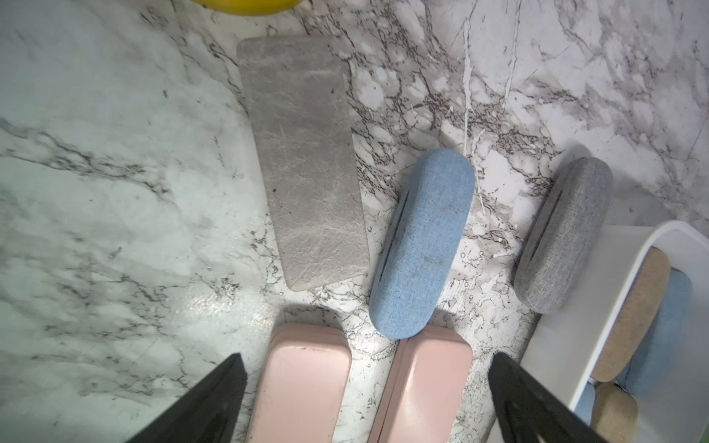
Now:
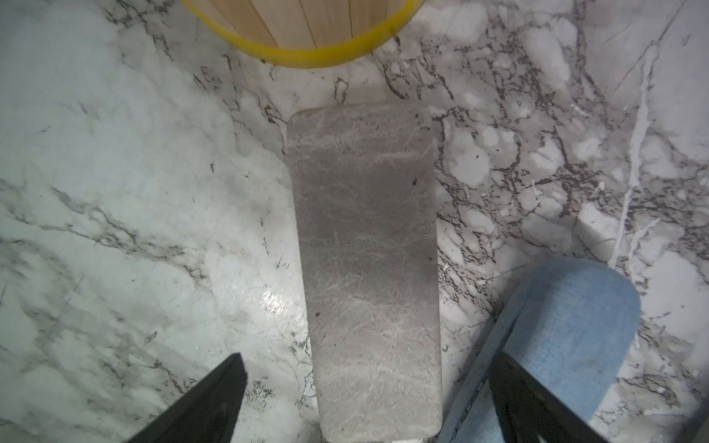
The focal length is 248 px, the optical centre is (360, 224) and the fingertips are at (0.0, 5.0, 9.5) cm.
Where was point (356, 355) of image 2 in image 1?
[306, 219]
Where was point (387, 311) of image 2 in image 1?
[324, 184]
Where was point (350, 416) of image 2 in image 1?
[307, 266]
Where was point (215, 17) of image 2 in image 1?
out of view
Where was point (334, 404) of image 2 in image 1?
[293, 259]
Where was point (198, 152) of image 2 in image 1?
[150, 80]
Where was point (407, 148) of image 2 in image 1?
[325, 67]
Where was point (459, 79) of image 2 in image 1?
[356, 33]
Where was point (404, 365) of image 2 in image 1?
[340, 222]
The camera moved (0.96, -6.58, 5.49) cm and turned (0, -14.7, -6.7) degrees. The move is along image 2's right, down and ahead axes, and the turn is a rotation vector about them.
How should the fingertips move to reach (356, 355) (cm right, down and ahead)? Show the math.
Match in image 1: (306, 219)
Lens distortion: small
Corrected for the turn = (306, 219) rotated by (0, 14.7, 6.7) degrees = (371, 217)
Parallax in y = 217 - 355 = -138 px
Pixels from centre = 217 - 224 = -7 px
Depth = (focal length × move down - pixels from centre × move ahead) / parallax = (248 × (-6.58) - (-7) × 5.49) / (-138) = (-1631.84 - (-38.43)) / (-138) = -1593.41 / (-138) = 11.5 cm
Right of the camera ≈ -0.2 cm
Down from the camera ≈ 5.7 cm
Offset = (right, down, depth) - fingertips = (-0.2, 5.7, 11.5) - (0.0, 5.0, 9.5) = (-0.2, 0.7, 2.0) cm
Would closing now pinch that exact spot? maybe
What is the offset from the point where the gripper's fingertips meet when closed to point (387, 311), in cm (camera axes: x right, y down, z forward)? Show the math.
Match in image 1: (324, 184)
Lens distortion: small
Corrected for the turn = (324, 184) rotated by (0, 14.7, 6.7) degrees = (393, 184)
Parallax in y = 184 - 311 = -127 px
Pixels from centre = 184 - 224 = -40 px
Depth = (focal length × move down - pixels from centre × move ahead) / parallax = (248 × (-6.58) - (-40) × 5.49) / (-127) = (-1631.84 - (-219.6)) / (-127) = -1412.24 / (-127) = 11.1 cm
Right of the camera ≈ 1.2 cm
Down from the camera ≈ 3.6 cm
Offset = (right, down, depth) - fingertips = (1.2, 3.6, 11.1) - (0.0, 5.0, 9.5) = (1.2, -1.4, 1.6) cm
Would closing now pinch that exact spot? no
